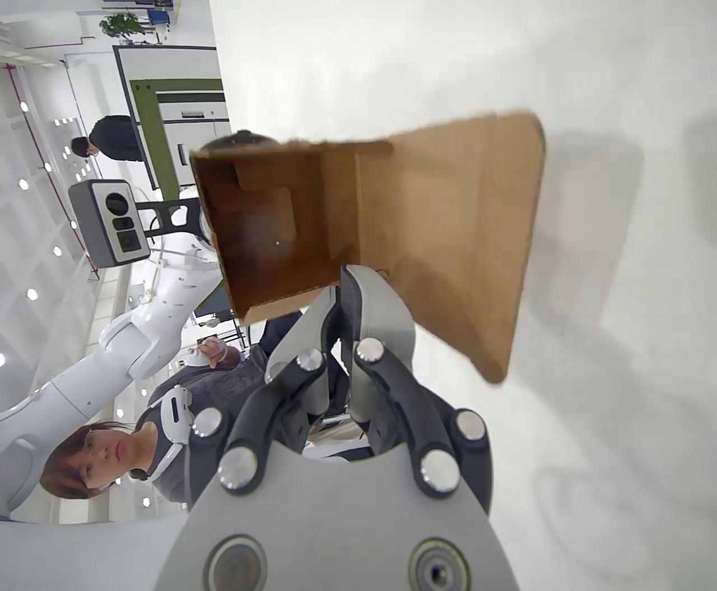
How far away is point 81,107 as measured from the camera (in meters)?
4.77

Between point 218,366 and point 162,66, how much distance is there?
4.837 feet

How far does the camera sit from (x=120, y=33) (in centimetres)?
416.9

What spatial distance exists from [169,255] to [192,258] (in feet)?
0.10

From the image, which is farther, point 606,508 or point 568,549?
point 568,549

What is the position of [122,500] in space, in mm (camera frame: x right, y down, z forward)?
(-3274, 3171, 3539)

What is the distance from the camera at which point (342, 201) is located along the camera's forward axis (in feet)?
0.59

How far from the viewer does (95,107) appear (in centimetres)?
487.5

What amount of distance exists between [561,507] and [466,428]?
5.16 inches

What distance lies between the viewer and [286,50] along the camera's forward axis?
236 mm

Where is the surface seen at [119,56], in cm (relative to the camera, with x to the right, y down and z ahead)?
(-107.7, -106.4, 114.0)

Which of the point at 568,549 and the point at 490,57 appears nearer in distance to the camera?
the point at 490,57

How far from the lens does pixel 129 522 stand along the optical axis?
31.1 centimetres

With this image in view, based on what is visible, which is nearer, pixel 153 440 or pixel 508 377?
pixel 508 377

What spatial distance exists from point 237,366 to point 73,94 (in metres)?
7.29

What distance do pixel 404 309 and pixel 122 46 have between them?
1.87 m

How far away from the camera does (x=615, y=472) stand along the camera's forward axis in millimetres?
98

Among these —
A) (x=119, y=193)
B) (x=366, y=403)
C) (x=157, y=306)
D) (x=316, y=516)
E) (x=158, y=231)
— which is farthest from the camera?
(x=157, y=306)

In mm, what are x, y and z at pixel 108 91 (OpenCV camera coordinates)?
(-4729, -3786, 4867)

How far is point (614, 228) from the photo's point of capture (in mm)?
81

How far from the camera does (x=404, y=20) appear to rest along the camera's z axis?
0.410 feet

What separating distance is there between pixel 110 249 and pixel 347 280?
202 mm

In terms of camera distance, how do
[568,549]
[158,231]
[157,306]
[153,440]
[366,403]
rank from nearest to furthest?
[366,403]
[568,549]
[158,231]
[157,306]
[153,440]
